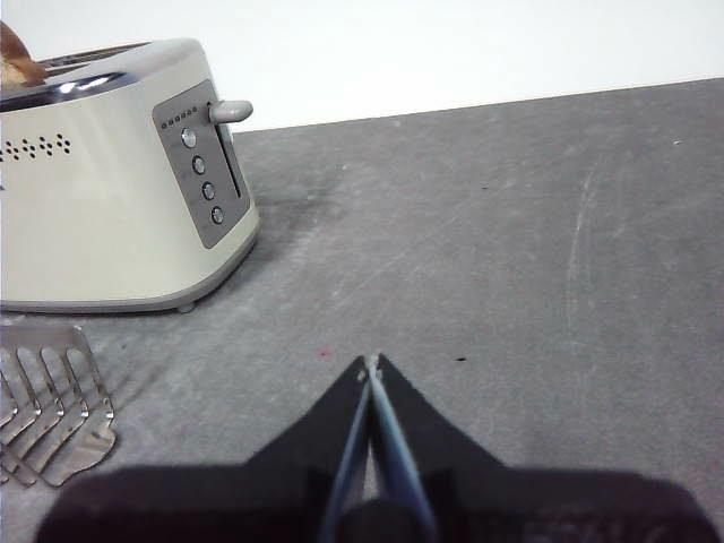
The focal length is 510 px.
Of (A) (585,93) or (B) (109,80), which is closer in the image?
(B) (109,80)

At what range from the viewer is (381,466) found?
0.11 metres

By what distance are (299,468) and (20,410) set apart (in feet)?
1.19

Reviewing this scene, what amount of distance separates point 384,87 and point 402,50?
5.8cm

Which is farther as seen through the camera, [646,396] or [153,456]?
[153,456]

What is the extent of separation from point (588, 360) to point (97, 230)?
328 mm

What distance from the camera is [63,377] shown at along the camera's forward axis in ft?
1.18

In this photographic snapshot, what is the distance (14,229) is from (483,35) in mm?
585

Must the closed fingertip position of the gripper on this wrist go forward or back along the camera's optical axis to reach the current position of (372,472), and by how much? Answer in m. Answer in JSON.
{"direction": "forward", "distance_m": 0.125}

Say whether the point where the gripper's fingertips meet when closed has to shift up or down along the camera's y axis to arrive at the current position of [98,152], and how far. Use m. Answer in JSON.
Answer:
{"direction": "up", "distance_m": 0.104}

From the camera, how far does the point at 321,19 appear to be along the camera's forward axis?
2.341 feet

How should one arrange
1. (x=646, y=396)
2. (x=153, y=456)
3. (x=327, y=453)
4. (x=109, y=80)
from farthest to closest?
1. (x=109, y=80)
2. (x=153, y=456)
3. (x=646, y=396)
4. (x=327, y=453)

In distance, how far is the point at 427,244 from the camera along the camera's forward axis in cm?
42.8

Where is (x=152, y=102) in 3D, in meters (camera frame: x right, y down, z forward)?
(-0.143, -0.110, 0.335)

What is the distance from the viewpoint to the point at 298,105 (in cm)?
79.1

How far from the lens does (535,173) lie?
0.51m

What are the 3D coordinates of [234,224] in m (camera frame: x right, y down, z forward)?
(-0.113, -0.037, 0.423)

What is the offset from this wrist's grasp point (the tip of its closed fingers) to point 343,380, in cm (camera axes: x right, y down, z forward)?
(-0.7, -0.5, -1.1)

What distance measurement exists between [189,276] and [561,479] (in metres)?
0.36

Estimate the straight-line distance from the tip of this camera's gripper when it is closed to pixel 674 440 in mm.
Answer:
187

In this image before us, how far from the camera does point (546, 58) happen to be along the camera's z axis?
0.68 meters

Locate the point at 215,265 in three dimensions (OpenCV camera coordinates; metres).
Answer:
(-0.122, -0.003, 0.401)

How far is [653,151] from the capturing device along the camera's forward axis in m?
0.50

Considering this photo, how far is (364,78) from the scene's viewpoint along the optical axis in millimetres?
746

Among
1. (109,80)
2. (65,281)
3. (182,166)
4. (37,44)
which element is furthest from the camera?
(37,44)

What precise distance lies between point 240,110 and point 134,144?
0.290ft

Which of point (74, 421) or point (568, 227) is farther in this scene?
point (568, 227)
